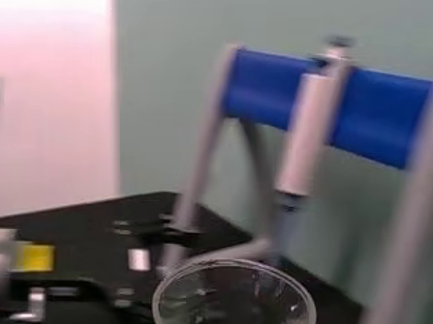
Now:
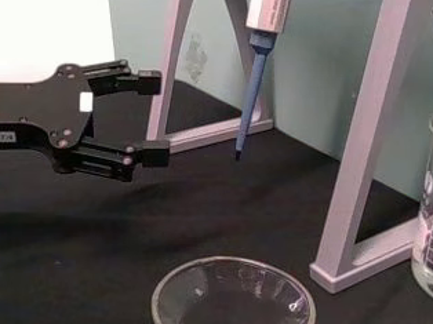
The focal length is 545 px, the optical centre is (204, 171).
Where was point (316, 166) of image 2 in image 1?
[326, 299]
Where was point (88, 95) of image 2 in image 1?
[142, 253]
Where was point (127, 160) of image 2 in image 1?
hidden
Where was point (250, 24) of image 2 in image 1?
[283, 187]
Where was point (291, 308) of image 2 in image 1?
on the gripper
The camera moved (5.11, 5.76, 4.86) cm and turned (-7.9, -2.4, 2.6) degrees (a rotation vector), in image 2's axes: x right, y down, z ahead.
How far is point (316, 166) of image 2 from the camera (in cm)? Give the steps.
Same point in image 1: (326, 299)
Lens distortion: small
Without the rotation = (326, 299) rotated by (7.9, 2.4, -2.6) degrees = (351, 217)
Shift in y = 217 - 166 = 51 px
Pixels from centre = 217 - 171 = 46 px
Depth = (focal length × move down - pixels from centre × move ahead) / shift = (545 × 5.76 - 46 × 4.86) / 51 = (3139.2 - 223.56) / 51 = 2915.64 / 51 = 57.2 cm
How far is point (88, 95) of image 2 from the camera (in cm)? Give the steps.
Same point in image 1: (142, 253)
Lens distortion: small
Without the rotation = (142, 253) rotated by (7.9, 2.4, -2.6) degrees = (168, 179)
Shift in y = 179 - 95 = 84 px
Pixels from centre = 179 - 171 = 8 px
Depth = (focal length × move down - pixels from centre × move ahead) / shift = (545 × 5.76 - 8 × 4.86) / 84 = (3139.2 - 38.88) / 84 = 3100.32 / 84 = 36.9 cm
